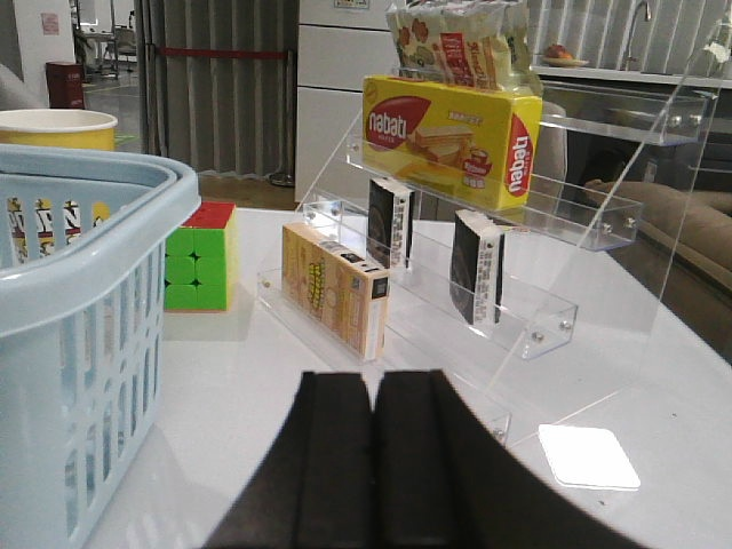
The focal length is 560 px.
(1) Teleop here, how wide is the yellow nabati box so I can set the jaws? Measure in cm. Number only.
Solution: 9.1
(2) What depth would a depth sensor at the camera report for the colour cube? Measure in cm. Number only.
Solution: 55.3
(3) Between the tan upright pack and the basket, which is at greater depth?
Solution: tan upright pack
